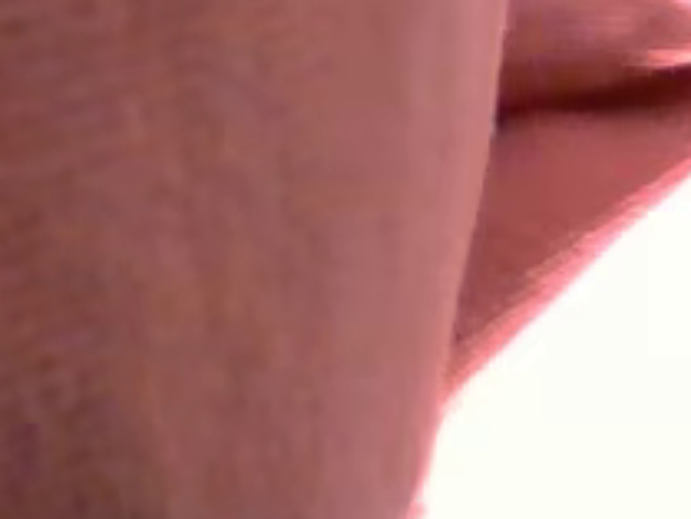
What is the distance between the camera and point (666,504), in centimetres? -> 30.6 centimetres
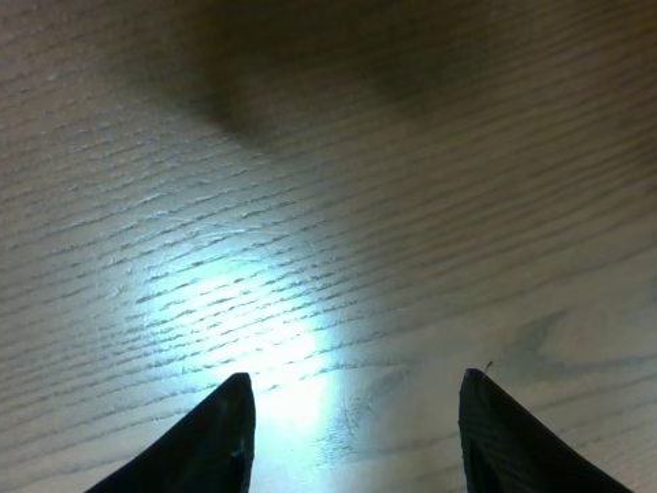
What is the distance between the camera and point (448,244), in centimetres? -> 17.9 centimetres
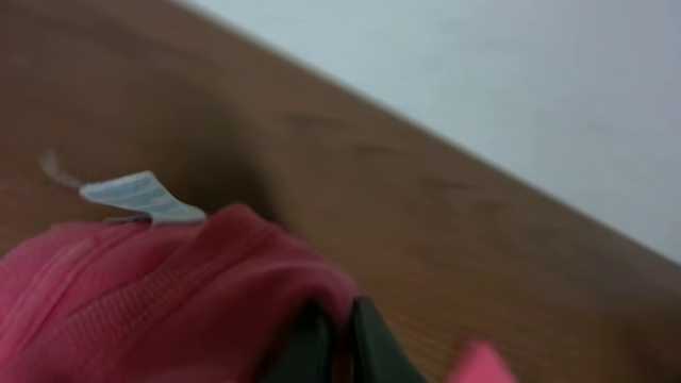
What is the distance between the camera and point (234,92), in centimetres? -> 40.4 centimetres
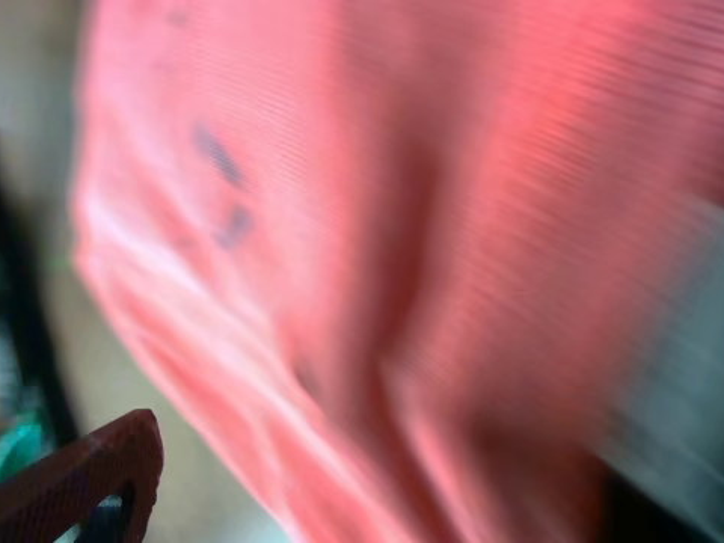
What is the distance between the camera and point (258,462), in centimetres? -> 18.0 centimetres
